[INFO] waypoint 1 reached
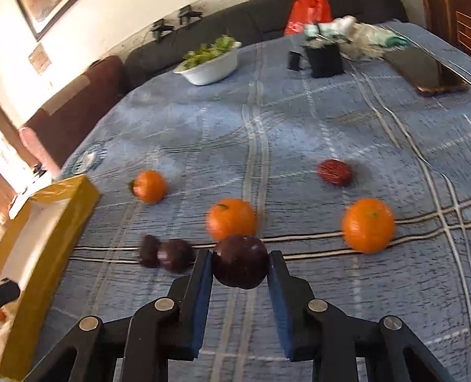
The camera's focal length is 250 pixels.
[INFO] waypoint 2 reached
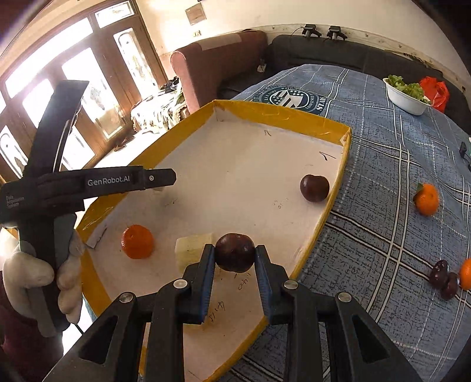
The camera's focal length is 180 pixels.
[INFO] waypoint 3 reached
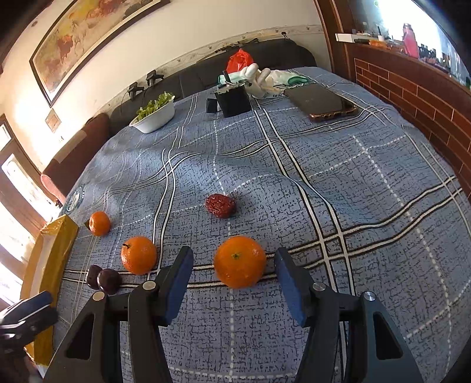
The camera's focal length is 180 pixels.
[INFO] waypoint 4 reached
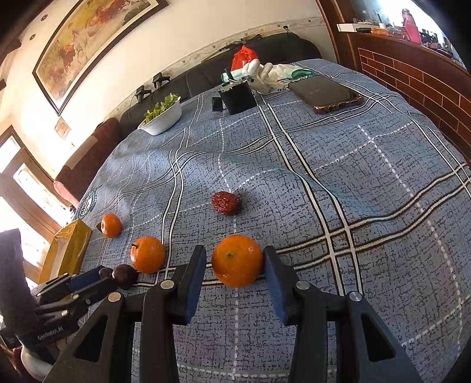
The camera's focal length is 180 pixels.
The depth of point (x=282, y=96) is 27.2 centimeters.
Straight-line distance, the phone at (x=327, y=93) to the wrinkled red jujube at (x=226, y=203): 22.4 centimeters.
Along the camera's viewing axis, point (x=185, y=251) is 16.1 centimeters out.
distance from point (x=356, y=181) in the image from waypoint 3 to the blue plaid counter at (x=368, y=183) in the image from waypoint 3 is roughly 1.2 centimeters
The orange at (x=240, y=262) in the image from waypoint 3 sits 10.6 centimeters from the camera.
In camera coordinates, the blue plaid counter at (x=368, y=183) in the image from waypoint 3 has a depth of 12.2 centimeters.
